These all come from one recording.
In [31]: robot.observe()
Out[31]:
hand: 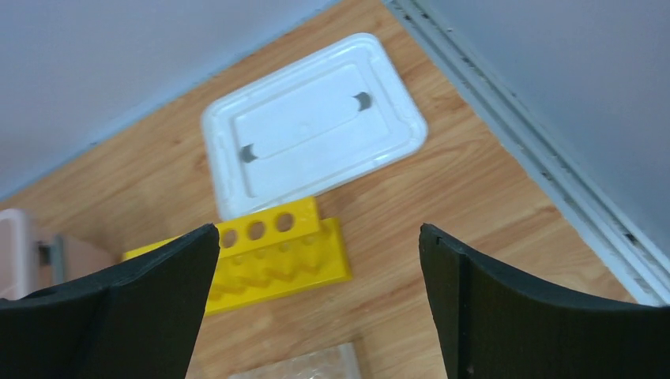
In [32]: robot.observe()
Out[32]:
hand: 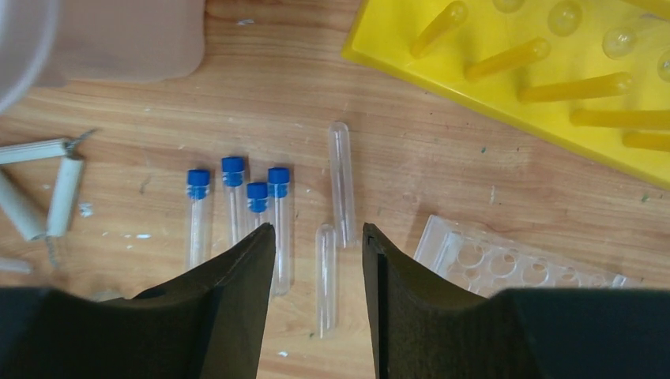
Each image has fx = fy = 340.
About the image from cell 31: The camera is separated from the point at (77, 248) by 412 millimeters.
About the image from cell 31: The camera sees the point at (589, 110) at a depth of 353 millimeters.
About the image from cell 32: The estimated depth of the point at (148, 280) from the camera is 232 millimeters.
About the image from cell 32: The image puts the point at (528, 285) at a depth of 218 millimeters.
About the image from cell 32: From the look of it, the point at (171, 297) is 70 millimeters from the camera.
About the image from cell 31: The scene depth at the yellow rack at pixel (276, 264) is 395 millimeters.
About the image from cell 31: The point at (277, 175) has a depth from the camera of 469 millimeters.
